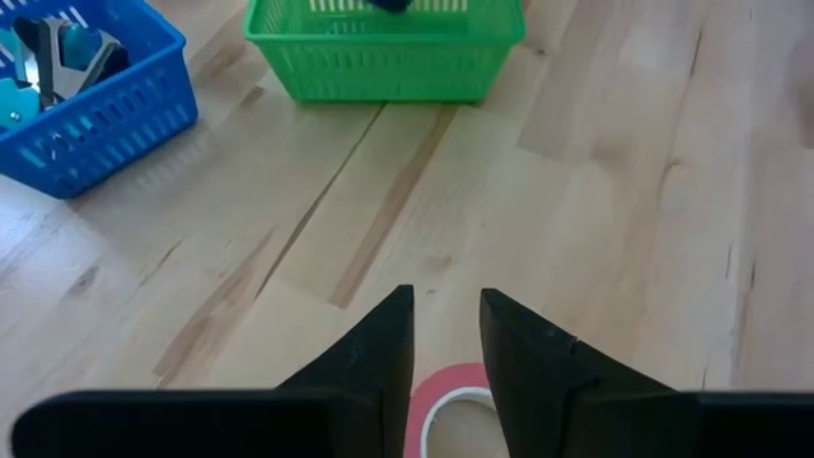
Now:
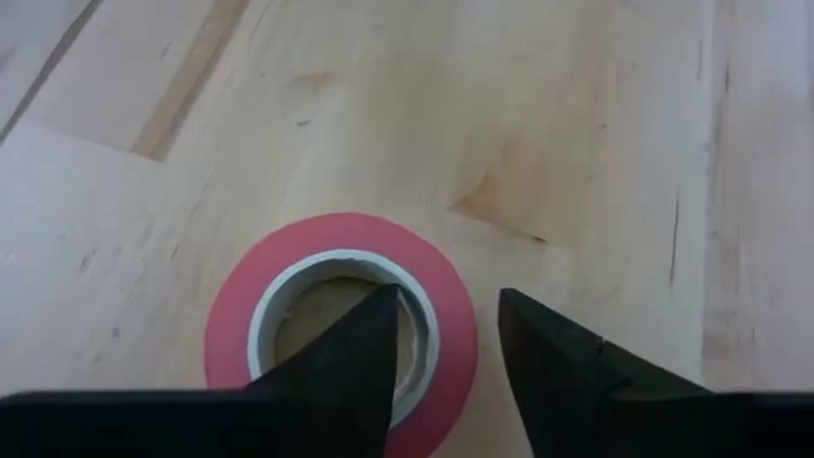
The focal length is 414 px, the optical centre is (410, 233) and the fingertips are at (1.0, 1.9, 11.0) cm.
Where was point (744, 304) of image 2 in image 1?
out of view
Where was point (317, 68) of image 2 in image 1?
[443, 253]
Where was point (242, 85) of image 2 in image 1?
[396, 263]
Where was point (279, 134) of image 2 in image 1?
[417, 297]
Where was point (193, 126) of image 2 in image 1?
[365, 287]
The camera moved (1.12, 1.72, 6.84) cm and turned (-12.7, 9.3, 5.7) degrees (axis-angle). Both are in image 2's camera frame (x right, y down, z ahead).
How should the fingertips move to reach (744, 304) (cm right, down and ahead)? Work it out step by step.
In image 1: out of view, so can't triangulate
Depth ≈ 12.5 cm
Right of the camera ≈ 10.3 cm
Down from the camera ≈ 2.2 cm
From the fingertips = (right, down, depth) − fingertips = (10.3, 2.2, 12.5) − (1.0, 1.9, 11.0) = (9.3, 0.3, 1.5) cm
Between the fingers? no
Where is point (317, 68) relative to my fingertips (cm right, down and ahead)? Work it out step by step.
In image 1: (443, 253)
Lens distortion: small
Without the rotation = (443, 253) rotated by (12.7, -9.3, -5.7) degrees = (373, 160)
Shift in y = 160 − 68 = 92 px
Pixels from centre = 160 − 233 = -73 px
Depth = (focal length × move down − pixels from centre × move ahead) ÷ shift = (414 × 1.72 − (-73) × 6.84) ÷ 92 = (712.08 − (-499.32)) ÷ 92 = 1211.4 ÷ 92 = 13.2 cm
Right of the camera = (x − centre x) × depth ÷ focal length = (317 − 410) × 13.2 ÷ 414 = -3.0 cm
Down from the camera = (y − centre y) × depth ÷ focal length = (68 − 233) × 13.2 ÷ 414 = -5.3 cm
From the fingertips = (right, down, depth) − fingertips = (-3.0, -5.3, 13.2) − (1.0, 1.9, 11.0) = (-4.0, -7.2, 2.2) cm
Between the fingers? no
